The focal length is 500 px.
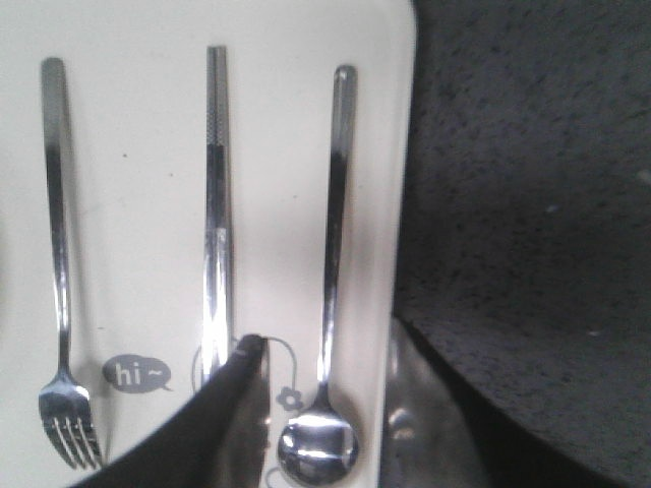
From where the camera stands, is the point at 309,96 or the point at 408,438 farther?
the point at 309,96

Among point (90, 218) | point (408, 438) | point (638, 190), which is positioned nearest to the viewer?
point (408, 438)

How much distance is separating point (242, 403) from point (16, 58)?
0.706 feet

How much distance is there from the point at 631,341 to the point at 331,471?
0.137 m

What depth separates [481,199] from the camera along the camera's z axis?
211 millimetres

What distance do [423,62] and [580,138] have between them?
71 millimetres

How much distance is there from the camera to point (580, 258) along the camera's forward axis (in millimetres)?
209

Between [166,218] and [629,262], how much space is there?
0.197 metres

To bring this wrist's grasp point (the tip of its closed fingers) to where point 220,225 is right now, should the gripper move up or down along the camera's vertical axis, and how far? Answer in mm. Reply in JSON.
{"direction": "up", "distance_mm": 35}

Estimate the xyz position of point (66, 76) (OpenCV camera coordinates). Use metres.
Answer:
(-0.114, -0.069, 0.224)

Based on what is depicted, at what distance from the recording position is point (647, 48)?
0.200 m

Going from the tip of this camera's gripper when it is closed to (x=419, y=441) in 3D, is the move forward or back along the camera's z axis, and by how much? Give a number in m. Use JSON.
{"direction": "back", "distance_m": 0.027}

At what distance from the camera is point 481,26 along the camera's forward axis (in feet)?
0.677

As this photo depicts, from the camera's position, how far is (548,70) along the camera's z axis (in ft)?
0.673

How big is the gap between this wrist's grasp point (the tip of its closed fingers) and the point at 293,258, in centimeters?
10.7

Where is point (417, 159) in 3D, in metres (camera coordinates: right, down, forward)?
(0.040, -0.031, 0.213)

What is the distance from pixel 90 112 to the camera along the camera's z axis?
22.5 cm

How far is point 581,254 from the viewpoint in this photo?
209 mm

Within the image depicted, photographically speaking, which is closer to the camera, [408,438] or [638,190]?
[408,438]

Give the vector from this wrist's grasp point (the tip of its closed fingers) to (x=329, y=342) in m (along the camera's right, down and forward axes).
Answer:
(0.000, 0.016, 0.104)

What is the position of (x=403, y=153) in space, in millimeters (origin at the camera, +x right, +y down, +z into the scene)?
(32, -32, 201)

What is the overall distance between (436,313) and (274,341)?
7.2cm

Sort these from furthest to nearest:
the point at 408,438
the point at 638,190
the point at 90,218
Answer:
the point at 90,218 → the point at 638,190 → the point at 408,438

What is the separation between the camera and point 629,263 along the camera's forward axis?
20.7cm

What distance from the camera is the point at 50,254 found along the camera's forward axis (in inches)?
9.09

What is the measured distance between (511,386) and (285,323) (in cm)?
10.1
